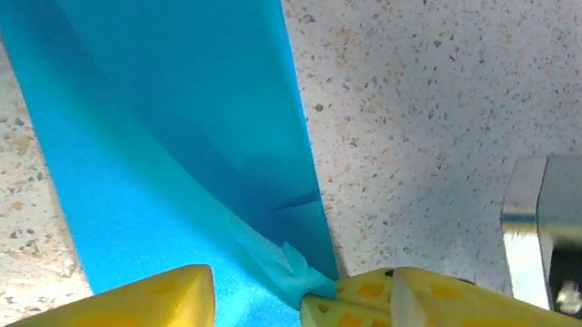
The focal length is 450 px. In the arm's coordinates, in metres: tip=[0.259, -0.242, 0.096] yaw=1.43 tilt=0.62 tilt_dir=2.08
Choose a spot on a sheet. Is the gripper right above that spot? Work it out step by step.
Sheet: pixel (158, 82)
Spot straight below the gripper: (191, 194)
Gap right in the picture ≈ -0.010 m
Gap up in the picture ≈ 0.042 m
Picture right, in the arm's axes = (cos(yaw), sin(yaw)) = (cos(1.43), sin(1.43)) = (0.140, 0.990)
Picture up, in the arm's axes = (-sin(yaw), cos(yaw)) = (-0.990, 0.140)
Move = gap right × picture right + gap up × picture up = -0.010 × (0.140, 0.990) + 0.042 × (-0.990, 0.140) = (-0.043, -0.004) m
Goal = tip + move = (0.259, -0.242) + (-0.043, -0.004) = (0.216, -0.246) m
Length of the move = √((-0.043)² + (-0.004)²) = 0.043 m
Lined up (within 0.02 m)? 0.043 ≥ 0.02, so no
